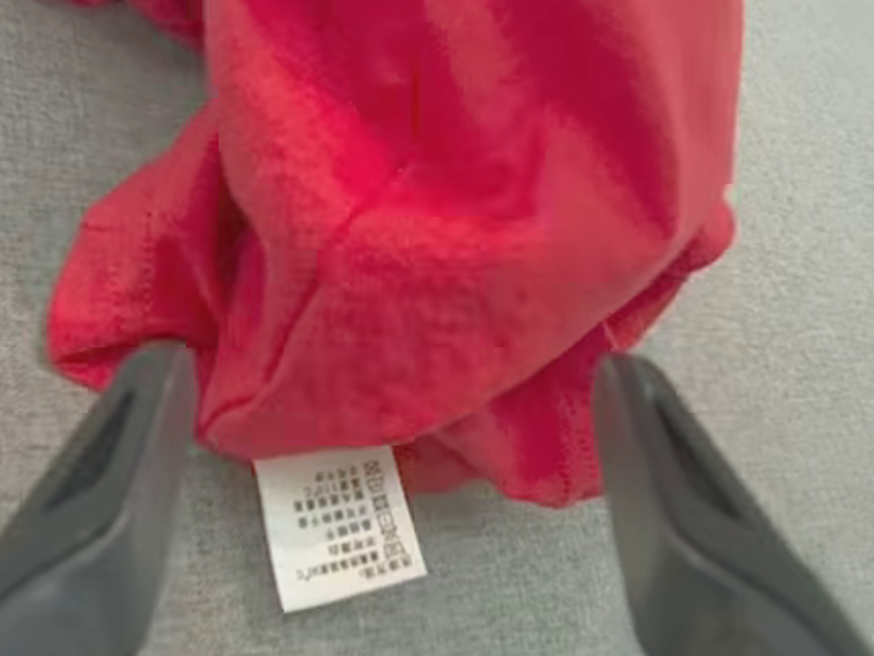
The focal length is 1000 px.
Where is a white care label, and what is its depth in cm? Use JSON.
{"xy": [344, 524], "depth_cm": 17.6}
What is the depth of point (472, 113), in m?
0.119
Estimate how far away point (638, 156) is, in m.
0.116
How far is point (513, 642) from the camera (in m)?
0.201
